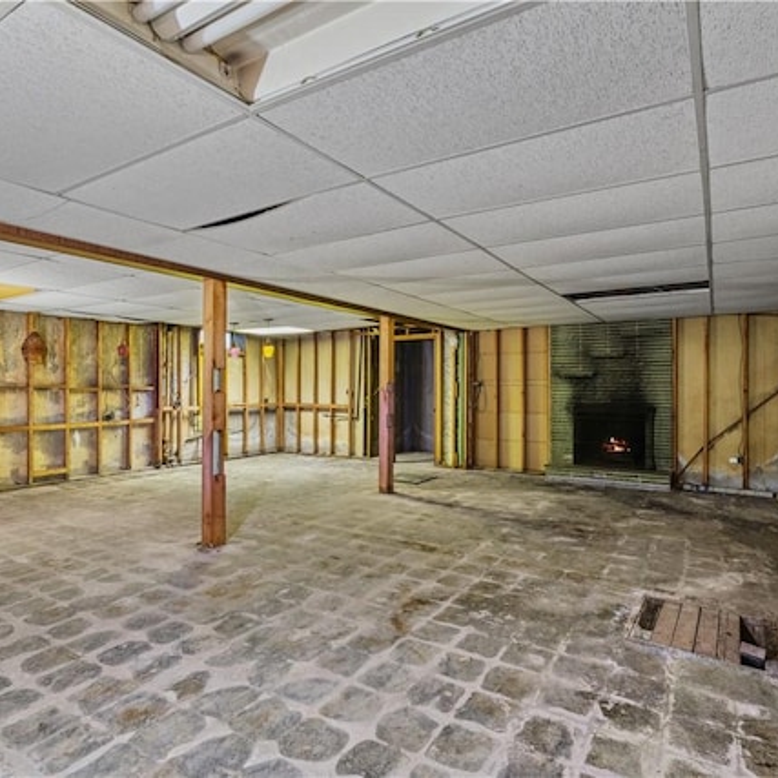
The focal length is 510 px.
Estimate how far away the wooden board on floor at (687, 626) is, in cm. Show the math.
Edges: (690, 602), (681, 649)
Real span ≈ 27.2 cm
Span in pixels = sqrt((690 - 681)^2 + (649 - 602)^2) = 48 px
Depth = focal length * real span / span in pixels = 510 * 27.2 / 48 = 289.0 cm
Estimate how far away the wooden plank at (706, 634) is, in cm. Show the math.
Edges: (710, 608), (704, 655)
Real span ≈ 26.2 cm
Span in pixels = sqrt((710 - 704)^2 + (655 - 608)^2) = 47 px
Depth = focal length * real span / span in pixels = 510 * 26.2 / 47 = 284.3 cm
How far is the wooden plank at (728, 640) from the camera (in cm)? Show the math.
Edges: (729, 611), (728, 661)
Real span ≈ 27.7 cm
Span in pixels = sqrt((729 - 728)^2 + (661 - 611)^2) = 50 px
Depth = focal length * real span / span in pixels = 510 * 27.7 / 50 = 282.5 cm
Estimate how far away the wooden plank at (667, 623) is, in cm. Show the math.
Edges: (671, 601), (660, 644)
Real span ≈ 25.8 cm
Span in pixels = sqrt((671 - 660)^2 + (644 - 601)^2) = 44 px
Depth = focal length * real span / span in pixels = 510 * 25.8 / 44 = 299.0 cm
